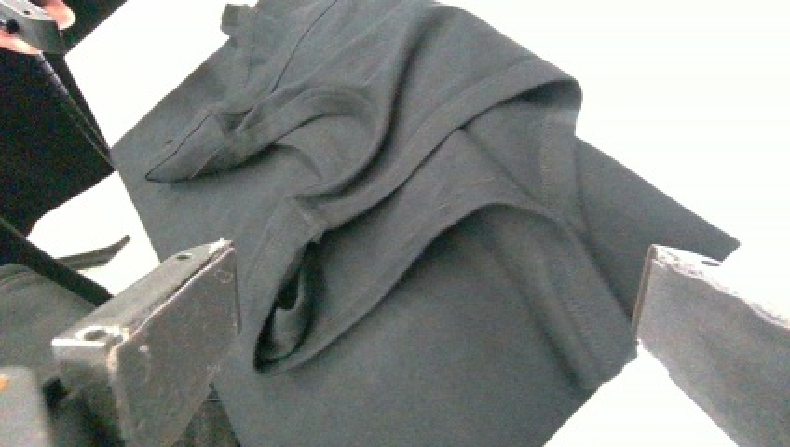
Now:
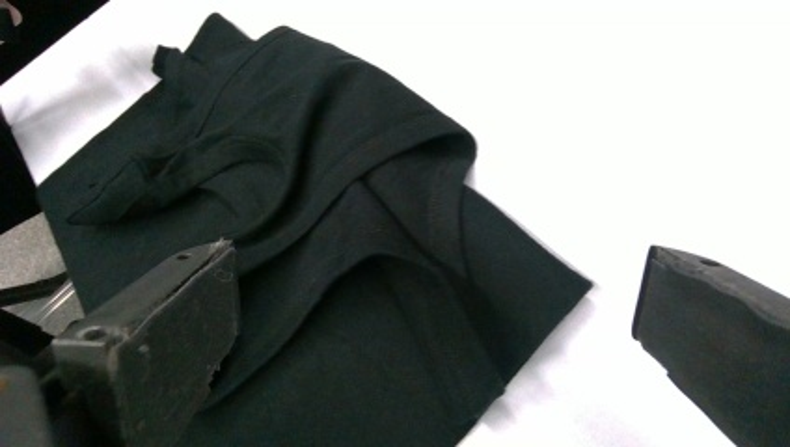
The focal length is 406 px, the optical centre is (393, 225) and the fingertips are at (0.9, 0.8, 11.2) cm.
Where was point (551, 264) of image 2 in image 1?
[689, 219]
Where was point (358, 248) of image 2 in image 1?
[468, 198]
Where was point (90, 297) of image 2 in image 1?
[168, 253]
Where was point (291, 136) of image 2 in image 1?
[381, 85]
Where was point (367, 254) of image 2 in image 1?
[481, 203]
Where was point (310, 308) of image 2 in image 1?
[409, 263]
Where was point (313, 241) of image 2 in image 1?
[409, 194]
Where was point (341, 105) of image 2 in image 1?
[436, 51]
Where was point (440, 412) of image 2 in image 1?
[558, 376]
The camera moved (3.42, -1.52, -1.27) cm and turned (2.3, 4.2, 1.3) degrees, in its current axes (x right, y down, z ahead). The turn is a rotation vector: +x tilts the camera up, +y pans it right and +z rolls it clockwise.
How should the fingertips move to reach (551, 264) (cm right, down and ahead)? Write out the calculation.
Same point in image 1: (689, 219)
Lens distortion: small
Corrected for the turn = (689, 219) rotated by (-2.3, -4.2, -1.3) degrees = (646, 229)
Shift in x = 646 − 551 = 95 px
Pixels from centre = 646 − 393 = 253 px
Depth = (focal length × move right − pixels from centre × move ahead) / shift = (406 × 3.42 − 253 × (-1.27)) / 95 = (1388.52 − (-321.31)) / 95 = 1709.83 / 95 = 18.0 cm
Right of the camera = (x − centre x) × depth / focal length = (551 − 393) × 18.0 / 406 = 7.0 cm
Down from the camera = (y − centre y) × depth / focal length = (264 − 225) × 18.0 / 406 = 1.7 cm
From the fingertips = (right, down, depth) − fingertips = (7.0, 1.7, 18.0) − (0.9, 0.8, 11.2) = (6.1, 0.9, 6.8) cm
Would closing now pinch that exact spot? no
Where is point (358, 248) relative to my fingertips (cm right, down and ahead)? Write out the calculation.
Same point in image 1: (468, 198)
Lens distortion: small
Corrected for the turn = (468, 198) rotated by (-2.3, -4.2, -1.3) degrees = (437, 213)
Shift in x = 437 − 358 = 79 px
Pixels from centre = 437 − 393 = 44 px
Depth = (focal length × move right − pixels from centre × move ahead) / shift = (406 × 3.42 − 44 × (-1.27)) / 79 = (1388.52 − (-55.88)) / 79 = 1444.4 / 79 = 18.3 cm
Right of the camera = (x − centre x) × depth / focal length = (358 − 393) × 18.3 / 406 = -1.6 cm
Down from the camera = (y − centre y) × depth / focal length = (248 − 225) × 18.3 / 406 = 1.0 cm
From the fingertips = (right, down, depth) − fingertips = (-1.6, 1.0, 18.3) − (0.9, 0.8, 11.2) = (-2.5, 0.2, 7.1) cm
Would closing now pinch that exact spot? no
